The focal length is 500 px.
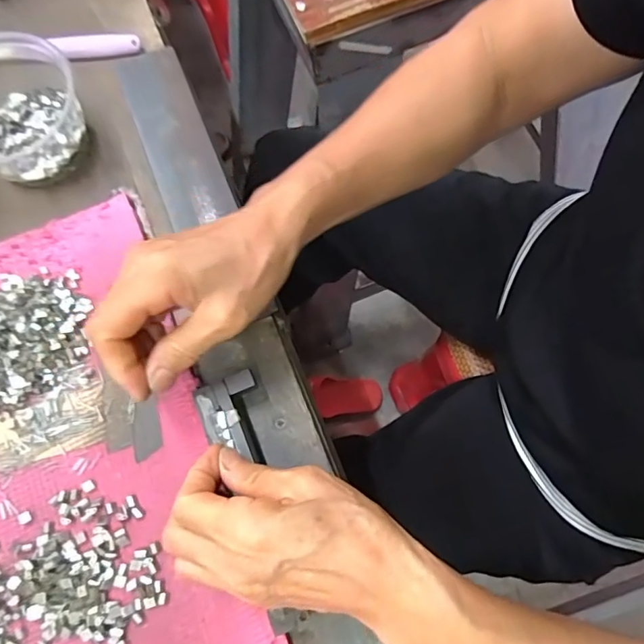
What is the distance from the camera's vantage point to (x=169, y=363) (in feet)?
0.936

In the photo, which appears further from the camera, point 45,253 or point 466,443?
point 466,443

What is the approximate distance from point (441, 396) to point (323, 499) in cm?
35.4

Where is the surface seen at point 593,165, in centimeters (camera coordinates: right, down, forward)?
(45.1, -25.6, 78.6)

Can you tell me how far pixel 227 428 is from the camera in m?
0.308

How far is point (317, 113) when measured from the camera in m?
0.571

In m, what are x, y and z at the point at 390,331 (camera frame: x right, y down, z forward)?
(0.158, 0.024, 1.087)

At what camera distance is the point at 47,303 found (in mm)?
363

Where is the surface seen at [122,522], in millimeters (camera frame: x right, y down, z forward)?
(-120, 125, 316)

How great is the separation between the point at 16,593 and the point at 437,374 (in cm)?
53.4

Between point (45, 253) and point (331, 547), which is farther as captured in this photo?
point (45, 253)

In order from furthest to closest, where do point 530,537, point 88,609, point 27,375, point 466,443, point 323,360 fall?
point 323,360 → point 466,443 → point 530,537 → point 27,375 → point 88,609

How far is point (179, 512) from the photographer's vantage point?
0.255 metres

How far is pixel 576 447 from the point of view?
0.338m

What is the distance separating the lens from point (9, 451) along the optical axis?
34.2cm

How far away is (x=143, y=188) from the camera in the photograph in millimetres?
408

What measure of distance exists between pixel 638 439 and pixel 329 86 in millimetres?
460

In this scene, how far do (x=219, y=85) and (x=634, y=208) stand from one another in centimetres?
136.2

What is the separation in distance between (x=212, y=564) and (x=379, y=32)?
19.63 inches

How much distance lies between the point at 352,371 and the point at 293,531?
830 millimetres

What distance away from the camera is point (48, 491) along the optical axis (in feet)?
1.079

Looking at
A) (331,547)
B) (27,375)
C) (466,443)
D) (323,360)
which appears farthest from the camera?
(323,360)

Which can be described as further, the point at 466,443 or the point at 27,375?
the point at 466,443
